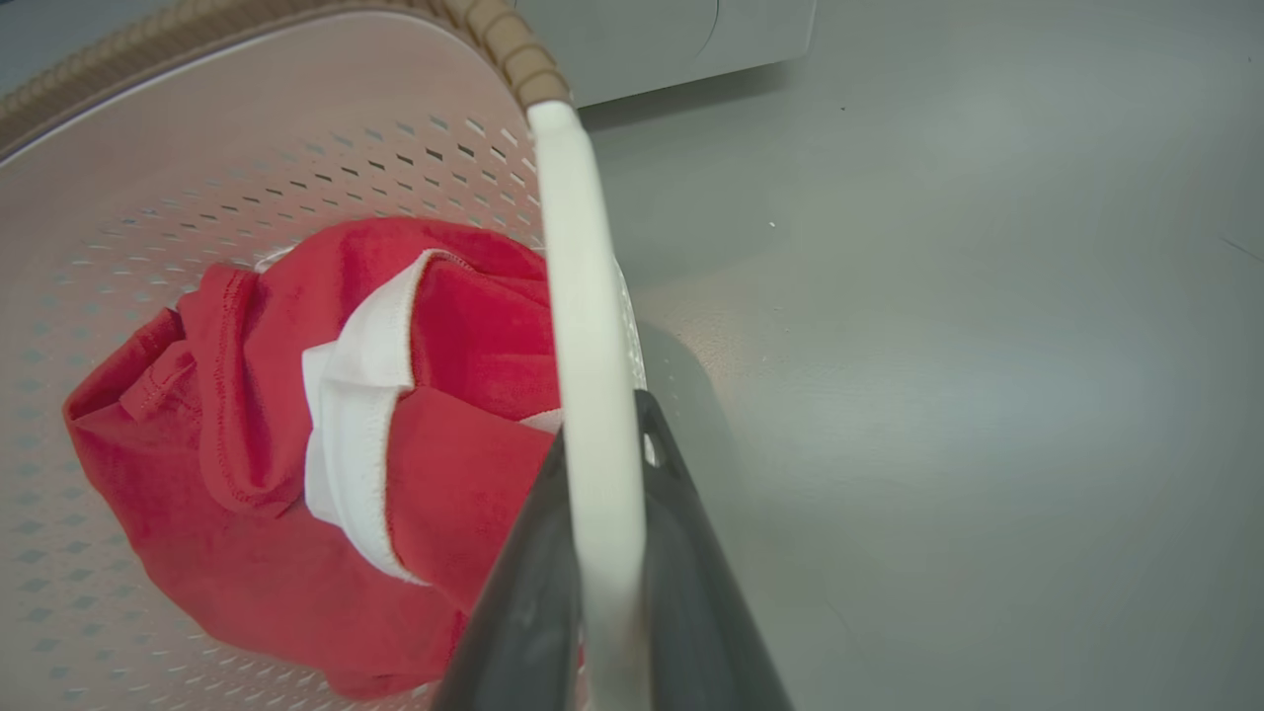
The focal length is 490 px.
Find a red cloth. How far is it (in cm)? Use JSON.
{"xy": [186, 413], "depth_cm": 21.0}
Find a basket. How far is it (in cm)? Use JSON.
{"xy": [257, 121], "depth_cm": 16.8}
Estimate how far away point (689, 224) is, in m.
0.246
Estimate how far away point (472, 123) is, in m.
0.163
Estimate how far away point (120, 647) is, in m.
0.204
